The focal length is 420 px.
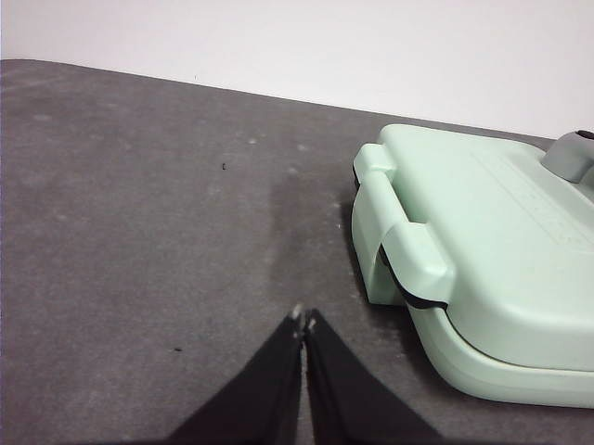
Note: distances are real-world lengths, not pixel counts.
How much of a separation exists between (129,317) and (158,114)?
1.136 ft

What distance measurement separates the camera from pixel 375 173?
1.064 feet

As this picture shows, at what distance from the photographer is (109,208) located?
13.79 inches

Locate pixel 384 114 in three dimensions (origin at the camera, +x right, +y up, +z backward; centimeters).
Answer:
(13.6, 18.3, -70.9)

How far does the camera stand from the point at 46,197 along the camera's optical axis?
1.140 feet

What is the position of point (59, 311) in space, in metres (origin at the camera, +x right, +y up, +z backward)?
(-0.147, -0.053, -0.255)

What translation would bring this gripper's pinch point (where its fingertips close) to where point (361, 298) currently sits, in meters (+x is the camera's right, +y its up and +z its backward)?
(0.042, -0.026, -0.190)

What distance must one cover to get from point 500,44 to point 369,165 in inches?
19.50

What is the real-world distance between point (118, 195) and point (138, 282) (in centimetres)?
11.5

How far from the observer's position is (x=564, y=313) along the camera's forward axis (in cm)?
20.0

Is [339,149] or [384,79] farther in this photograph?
[384,79]

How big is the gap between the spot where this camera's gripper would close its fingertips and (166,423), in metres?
0.132

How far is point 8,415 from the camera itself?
199 millimetres

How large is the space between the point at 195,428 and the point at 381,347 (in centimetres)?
22.4

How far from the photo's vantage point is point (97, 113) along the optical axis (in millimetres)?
503

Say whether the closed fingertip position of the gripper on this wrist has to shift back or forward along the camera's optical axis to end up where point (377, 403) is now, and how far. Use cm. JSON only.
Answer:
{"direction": "back", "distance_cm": 4.9}

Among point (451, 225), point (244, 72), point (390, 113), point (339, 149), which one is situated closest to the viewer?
point (451, 225)

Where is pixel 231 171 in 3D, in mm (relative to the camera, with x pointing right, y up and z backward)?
(-76, 54, -443)

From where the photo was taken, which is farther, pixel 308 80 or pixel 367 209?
pixel 308 80

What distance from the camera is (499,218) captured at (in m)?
0.267

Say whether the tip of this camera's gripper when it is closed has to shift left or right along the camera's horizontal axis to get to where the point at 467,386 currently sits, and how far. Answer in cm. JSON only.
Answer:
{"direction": "right", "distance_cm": 8.5}

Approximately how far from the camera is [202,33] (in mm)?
630

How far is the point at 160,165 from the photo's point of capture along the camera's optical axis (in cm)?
42.7

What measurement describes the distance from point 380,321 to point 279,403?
0.741 ft

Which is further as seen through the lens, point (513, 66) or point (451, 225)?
point (513, 66)

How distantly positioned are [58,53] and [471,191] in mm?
629

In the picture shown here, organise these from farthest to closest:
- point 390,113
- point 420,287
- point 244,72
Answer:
1. point 390,113
2. point 244,72
3. point 420,287
